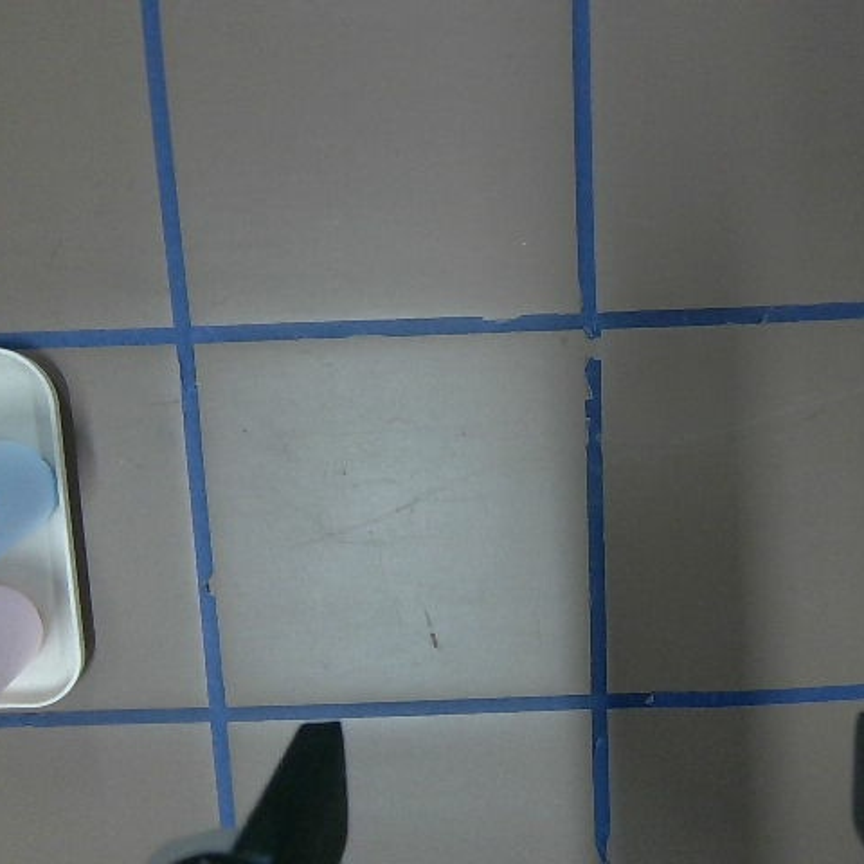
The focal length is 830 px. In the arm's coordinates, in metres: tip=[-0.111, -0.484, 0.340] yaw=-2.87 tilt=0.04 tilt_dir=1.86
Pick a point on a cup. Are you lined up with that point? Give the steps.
Cup: at (4, 490)
Going straight down, the gripper lands at: (550, 444)
Offset right in the picture ≈ -0.305 m
Offset up in the picture ≈ -0.017 m
Picture right, in the arm's axes = (cos(yaw), sin(yaw)) = (cos(-2.87), sin(-2.87)) = (-0.963, -0.268)
Picture up, in the arm's axes = (-sin(yaw), cos(yaw)) = (0.268, -0.963)
Move = offset right · picture right + offset up · picture up = -0.305 · (-0.963, -0.268) + (-0.017) · (0.268, -0.963) = (0.289, 0.098) m
Target = tip + move = (-0.111, -0.484) + (0.289, 0.098) = (0.178, -0.386) m
Length of the move = √(0.289² + 0.098²) = 0.305 m
Lined up (within 0.02 m)? 0.305 ≥ 0.02, so no
